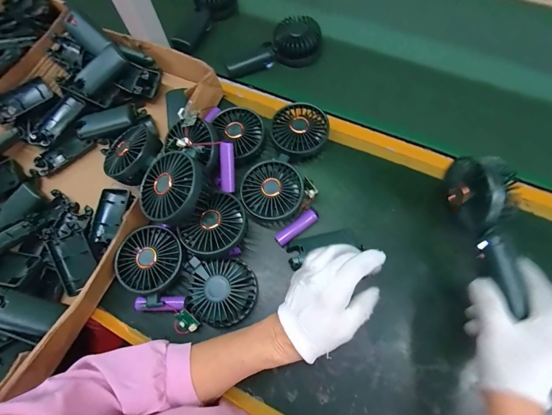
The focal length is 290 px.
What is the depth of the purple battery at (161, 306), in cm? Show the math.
Edge pixels: (134, 304), (185, 304)
Actual span ≈ 6.7 cm
Span in the image = 185 - 134 = 51 px
Distance = focal length · actual span / span in the image = 290 · 6.7 / 51 = 38.1 cm
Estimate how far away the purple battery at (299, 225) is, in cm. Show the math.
Edge pixels: (276, 242), (316, 212)
Actual span ≈ 7.1 cm
Span in the image = √((316 - 276)² + (242 - 212)²) = 50 px
Distance = focal length · actual span / span in the image = 290 · 7.1 / 50 = 41.2 cm
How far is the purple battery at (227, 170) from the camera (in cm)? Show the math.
Edge pixels: (226, 142), (228, 193)
Actual span ≈ 6.9 cm
Span in the image = √((228 - 226)² + (193 - 142)²) = 51 px
Distance = focal length · actual span / span in the image = 290 · 6.9 / 51 = 39.2 cm
